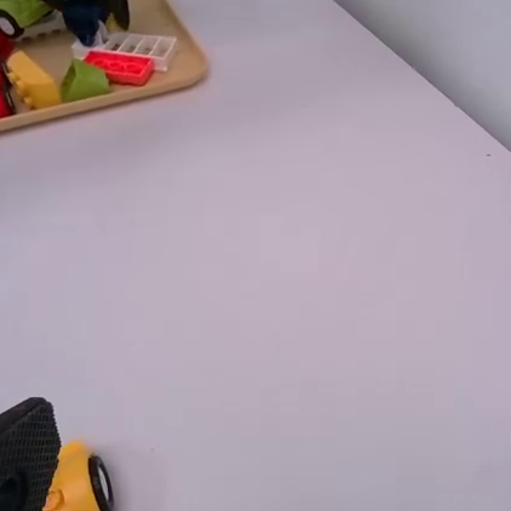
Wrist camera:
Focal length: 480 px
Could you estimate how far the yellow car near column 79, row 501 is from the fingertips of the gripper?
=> about 6.4 in
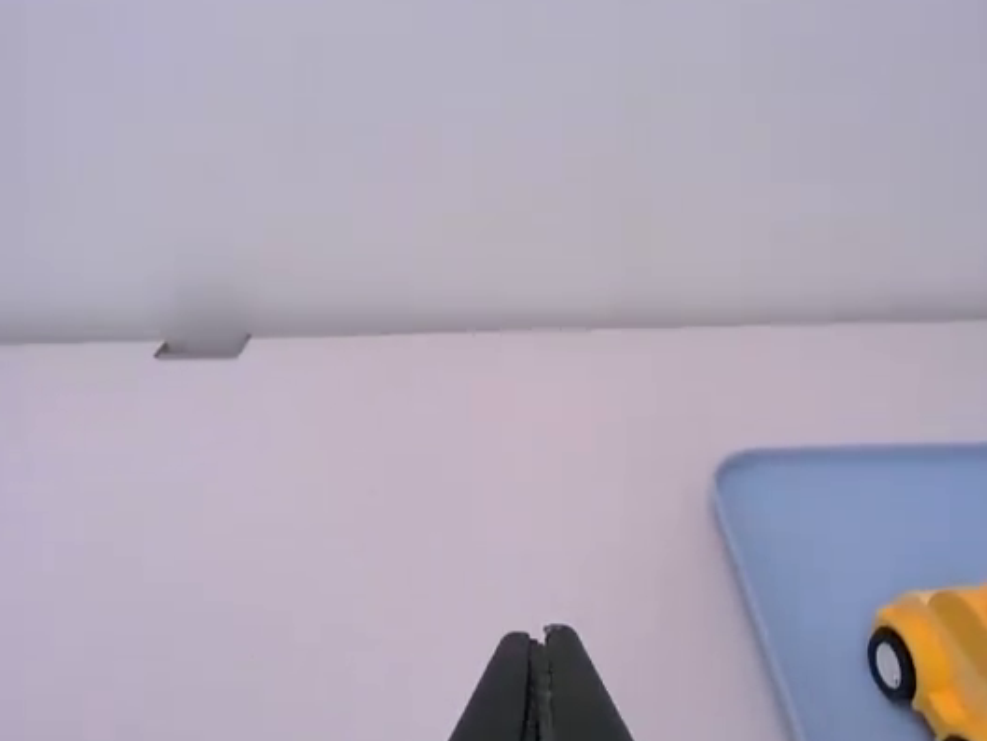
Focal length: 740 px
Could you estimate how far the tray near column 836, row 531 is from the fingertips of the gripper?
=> about 12.8 in
